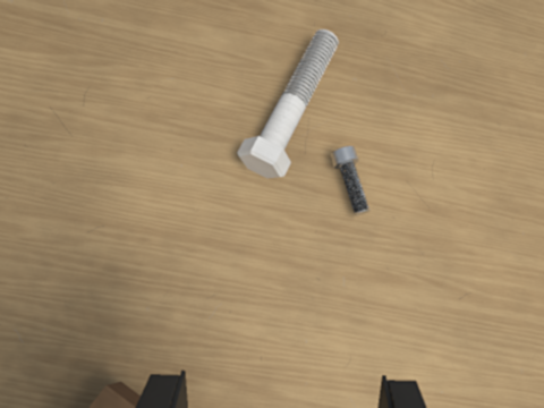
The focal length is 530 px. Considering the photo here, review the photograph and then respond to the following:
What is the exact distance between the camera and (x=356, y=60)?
0.414 m

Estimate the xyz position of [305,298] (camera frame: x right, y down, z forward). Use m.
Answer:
(0.023, 0.064, 0.355)

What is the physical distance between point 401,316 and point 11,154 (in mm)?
285

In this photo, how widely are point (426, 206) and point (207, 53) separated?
0.656ft

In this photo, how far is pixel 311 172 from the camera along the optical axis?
38.2 centimetres

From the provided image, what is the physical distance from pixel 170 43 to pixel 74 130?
9.6 centimetres

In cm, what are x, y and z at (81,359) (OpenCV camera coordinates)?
(-11.7, 9.5, 32.6)

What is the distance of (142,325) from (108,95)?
16.3 centimetres

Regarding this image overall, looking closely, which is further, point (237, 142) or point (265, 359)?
point (237, 142)

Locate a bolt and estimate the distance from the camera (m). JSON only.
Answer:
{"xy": [289, 110], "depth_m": 0.365}

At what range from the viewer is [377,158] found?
15.44 inches

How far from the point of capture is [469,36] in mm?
436

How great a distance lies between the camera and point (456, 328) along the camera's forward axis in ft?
1.191

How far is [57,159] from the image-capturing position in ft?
1.180

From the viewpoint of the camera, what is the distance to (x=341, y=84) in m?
0.406

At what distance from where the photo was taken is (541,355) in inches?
14.39

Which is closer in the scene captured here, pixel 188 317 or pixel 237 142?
pixel 188 317
